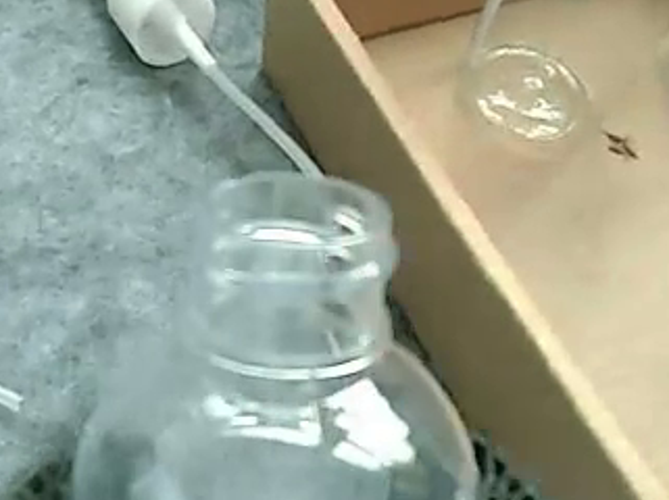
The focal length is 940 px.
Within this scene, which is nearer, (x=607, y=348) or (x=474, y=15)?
(x=607, y=348)

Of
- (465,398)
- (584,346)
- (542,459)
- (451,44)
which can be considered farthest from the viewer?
(451,44)

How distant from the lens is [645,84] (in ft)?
0.906

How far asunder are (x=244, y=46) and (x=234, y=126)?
2.8 centimetres

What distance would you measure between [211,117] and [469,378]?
0.097m

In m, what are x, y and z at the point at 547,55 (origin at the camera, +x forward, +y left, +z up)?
(0.274, -0.061, 0.056)

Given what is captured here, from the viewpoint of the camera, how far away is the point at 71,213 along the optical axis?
218 mm

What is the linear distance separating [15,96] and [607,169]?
0.156 m

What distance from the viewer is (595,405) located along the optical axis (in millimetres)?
167

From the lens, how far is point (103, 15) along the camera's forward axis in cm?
25.2

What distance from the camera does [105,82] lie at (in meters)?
0.240

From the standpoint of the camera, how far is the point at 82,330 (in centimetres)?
20.2

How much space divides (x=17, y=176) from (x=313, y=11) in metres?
0.079

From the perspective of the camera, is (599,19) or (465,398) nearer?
(465,398)

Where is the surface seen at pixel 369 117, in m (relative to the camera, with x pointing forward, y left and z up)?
(0.202, -0.008, 0.028)

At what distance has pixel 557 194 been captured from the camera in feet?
0.815

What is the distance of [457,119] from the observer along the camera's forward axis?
25.5cm

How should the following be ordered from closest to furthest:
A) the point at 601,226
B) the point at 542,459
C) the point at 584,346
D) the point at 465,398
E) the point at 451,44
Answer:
1. the point at 542,459
2. the point at 465,398
3. the point at 584,346
4. the point at 601,226
5. the point at 451,44

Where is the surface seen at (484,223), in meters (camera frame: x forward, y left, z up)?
(0.239, -0.038, 0.007)

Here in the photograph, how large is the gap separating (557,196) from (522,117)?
0.026 m

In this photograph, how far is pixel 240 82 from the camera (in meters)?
0.249

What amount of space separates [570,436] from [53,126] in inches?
5.59

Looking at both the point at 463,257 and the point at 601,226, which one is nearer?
the point at 463,257
